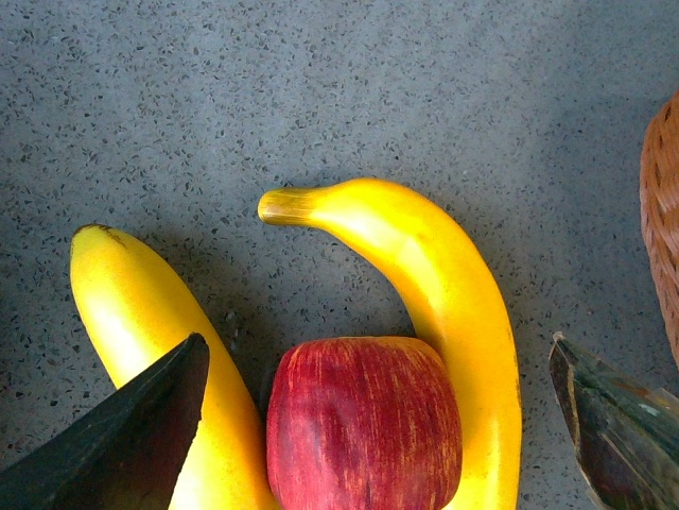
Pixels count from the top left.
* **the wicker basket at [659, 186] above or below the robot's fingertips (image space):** above
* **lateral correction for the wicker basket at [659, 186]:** right
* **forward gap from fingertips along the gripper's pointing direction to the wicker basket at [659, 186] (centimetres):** 14
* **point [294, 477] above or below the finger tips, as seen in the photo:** below
